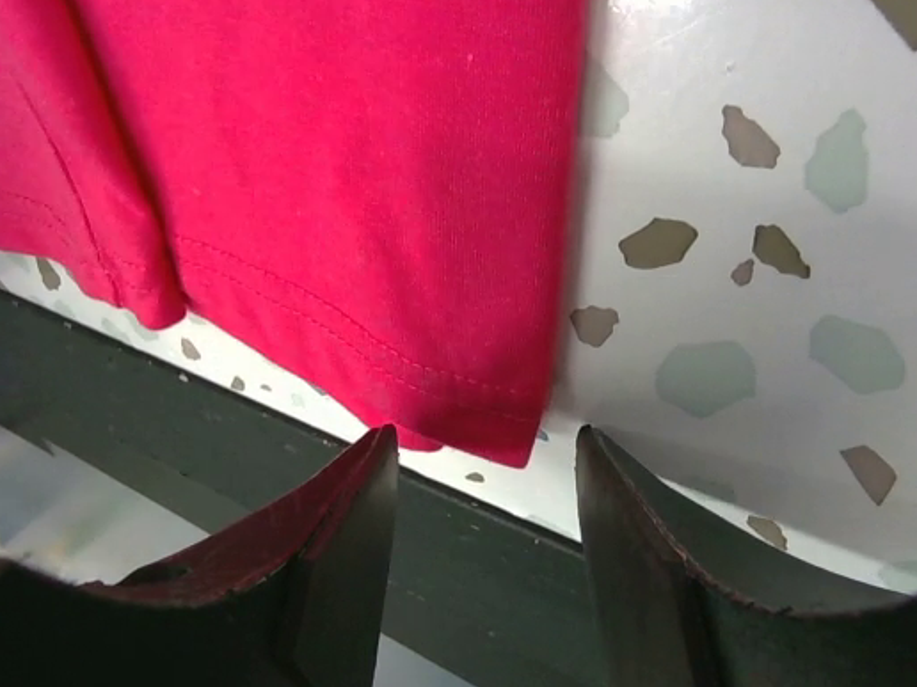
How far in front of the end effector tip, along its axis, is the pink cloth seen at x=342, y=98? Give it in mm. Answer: 32mm
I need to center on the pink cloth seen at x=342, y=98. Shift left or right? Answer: left
